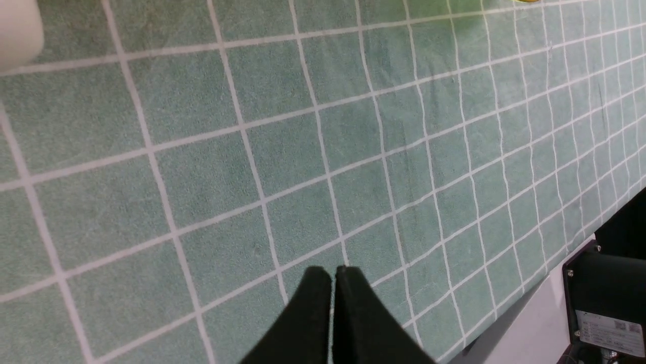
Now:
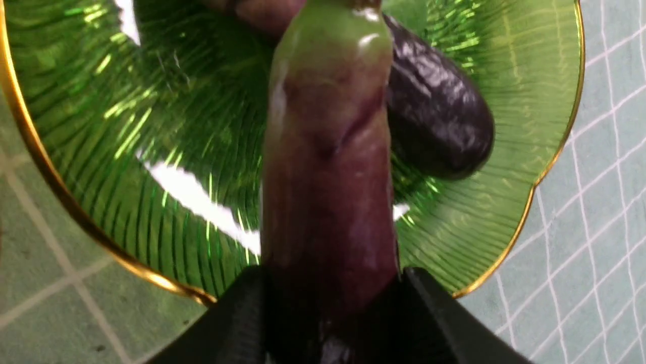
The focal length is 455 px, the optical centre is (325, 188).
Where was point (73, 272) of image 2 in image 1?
out of view
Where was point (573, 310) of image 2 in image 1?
[559, 129]
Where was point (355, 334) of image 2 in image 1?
out of view
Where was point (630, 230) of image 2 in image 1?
[591, 95]
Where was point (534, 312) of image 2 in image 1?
[538, 111]
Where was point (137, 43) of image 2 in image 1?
out of view
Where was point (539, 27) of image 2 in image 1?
out of view
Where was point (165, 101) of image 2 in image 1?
out of view
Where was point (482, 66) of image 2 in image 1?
out of view
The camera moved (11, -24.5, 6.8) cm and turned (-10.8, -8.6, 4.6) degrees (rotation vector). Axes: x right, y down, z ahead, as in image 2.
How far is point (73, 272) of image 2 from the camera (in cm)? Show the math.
Same point in image 1: out of view, so can't triangulate
Depth ~ 15.4 cm
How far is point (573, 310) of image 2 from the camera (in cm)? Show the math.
Same point in image 1: (559, 129)
Lens distortion: small
Corrected for the turn = (559, 129) rotated by (10.8, 8.6, -4.6) degrees = (658, 3)
Parallax in y = 3 - 310 = -307 px
Pixels from centre = 3 - 188 = -185 px
Depth = (focal length * move down - pixels from centre * move ahead) / parallax = (455 * (-24.5) - (-185) * 6.8) / (-307) = (-11147.5 - (-1258)) / (-307) = -9889.5 / (-307) = 32.2 cm
